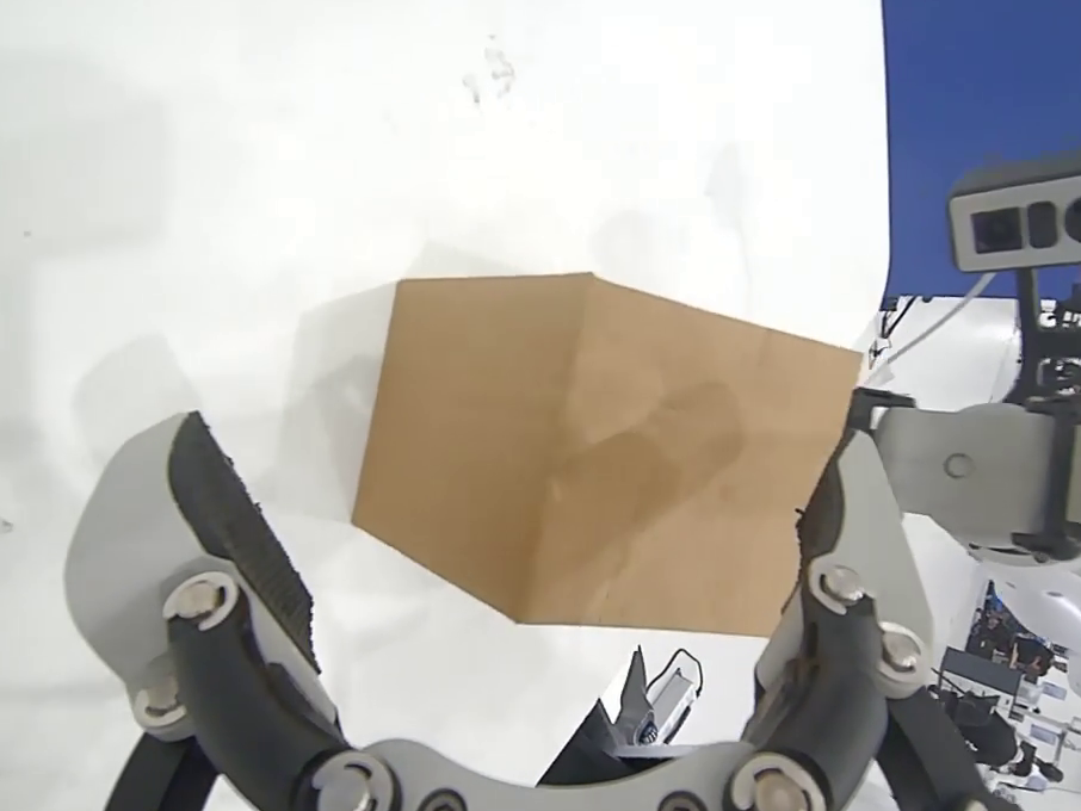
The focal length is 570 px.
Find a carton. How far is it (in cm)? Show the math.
Position in the image: (594, 458)
Edges: (542, 624), (638, 290)
Size in pixels = sqrt((638 - 542)^2 + (624 - 290)^2) = 348 px
True size ≈ 7.9 cm
Depth = focal length * true size / size in pixels = 570 * 7.9 / 348 = 12.9 cm
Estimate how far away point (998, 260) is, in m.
0.208
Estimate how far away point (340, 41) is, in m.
0.152
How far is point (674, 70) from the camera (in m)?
0.258
